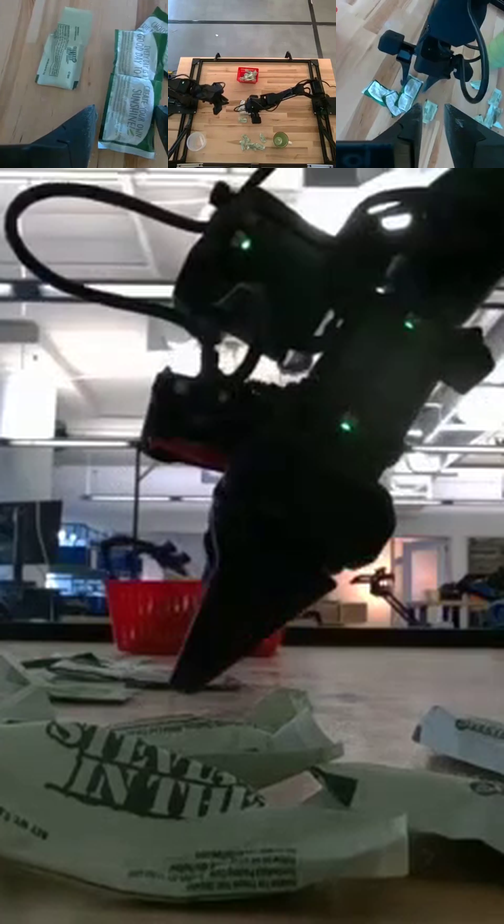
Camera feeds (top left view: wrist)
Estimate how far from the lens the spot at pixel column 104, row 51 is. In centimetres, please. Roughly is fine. 12
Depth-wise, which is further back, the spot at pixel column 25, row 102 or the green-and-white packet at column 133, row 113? spot at pixel column 25, row 102
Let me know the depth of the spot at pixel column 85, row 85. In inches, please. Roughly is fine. 5
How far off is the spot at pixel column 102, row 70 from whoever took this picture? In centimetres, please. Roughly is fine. 12
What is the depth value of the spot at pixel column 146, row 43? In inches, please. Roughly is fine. 4
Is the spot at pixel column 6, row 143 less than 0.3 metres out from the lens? yes
